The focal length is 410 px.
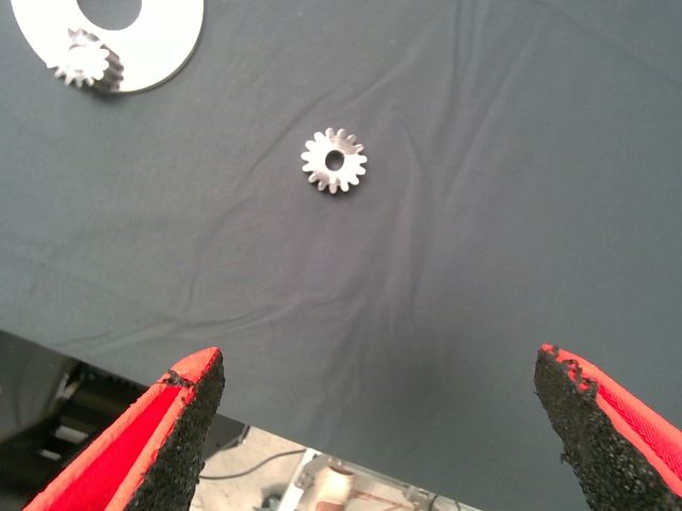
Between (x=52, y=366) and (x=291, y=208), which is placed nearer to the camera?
(x=291, y=208)

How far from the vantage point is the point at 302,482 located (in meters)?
1.072

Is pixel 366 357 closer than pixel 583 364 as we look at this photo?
No

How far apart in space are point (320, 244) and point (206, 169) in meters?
0.113

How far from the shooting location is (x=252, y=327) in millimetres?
358

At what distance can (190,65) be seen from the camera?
0.326 metres

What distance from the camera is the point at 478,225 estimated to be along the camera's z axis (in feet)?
1.199

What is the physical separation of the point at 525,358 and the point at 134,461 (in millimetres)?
385

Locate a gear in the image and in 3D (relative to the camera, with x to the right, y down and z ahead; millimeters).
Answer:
(333,162), at (-11, -71, 330)

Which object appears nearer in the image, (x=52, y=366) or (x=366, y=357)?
(x=366, y=357)

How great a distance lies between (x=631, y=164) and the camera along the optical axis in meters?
0.372

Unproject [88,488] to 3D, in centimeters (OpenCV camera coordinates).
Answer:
(-3.8, 3.5, 6.0)

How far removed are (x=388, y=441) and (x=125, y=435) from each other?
0.355 meters

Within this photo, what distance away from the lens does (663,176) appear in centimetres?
37.6

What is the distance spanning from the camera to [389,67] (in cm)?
34.1

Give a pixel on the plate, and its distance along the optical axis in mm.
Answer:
(172, 44), 318 mm

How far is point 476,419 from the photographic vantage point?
388 millimetres

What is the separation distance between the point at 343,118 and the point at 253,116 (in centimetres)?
7.5

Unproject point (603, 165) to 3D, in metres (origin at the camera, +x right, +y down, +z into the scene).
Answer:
(0.234, -0.078, 0.370)
